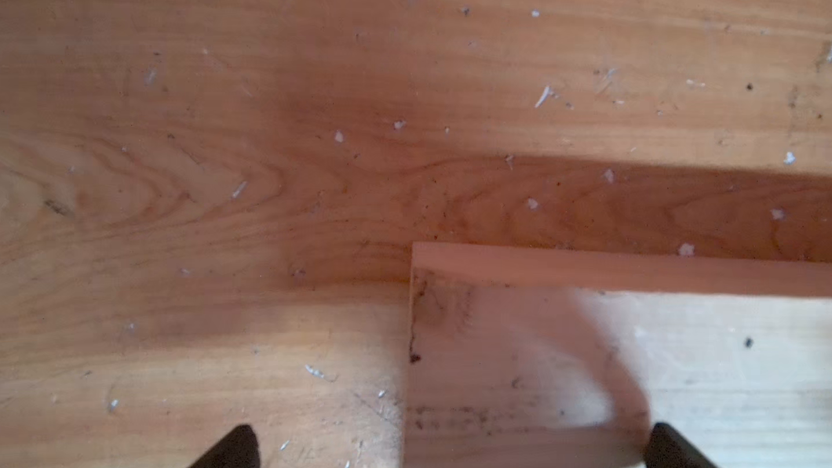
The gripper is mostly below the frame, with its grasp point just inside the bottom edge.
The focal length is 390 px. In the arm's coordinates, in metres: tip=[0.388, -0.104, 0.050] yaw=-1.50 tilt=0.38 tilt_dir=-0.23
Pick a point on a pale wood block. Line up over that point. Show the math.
Pale wood block: at (761, 369)
Going straight down, the gripper lands at: (452, 444)
Gap right in the picture ≈ 0.073 m
Gap up in the picture ≈ 0.018 m
Picture right, in the arm's axes = (cos(yaw), sin(yaw)) = (cos(-1.50), sin(-1.50)) = (0.071, -0.997)
Picture up, in the arm's axes = (-sin(yaw), cos(yaw)) = (0.997, 0.071)
Move = gap right × picture right + gap up × picture up = 0.073 × (0.071, -0.997) + 0.018 × (0.997, 0.071) = (0.023, -0.072) m
New position = tip + move = (0.388, -0.104) + (0.023, -0.072) = (0.411, -0.176) m
Distance to move = √(0.023² + (-0.072)²) = 0.076 m
Already lined up (within 0.02 m)? 0.076 ≥ 0.02, so no
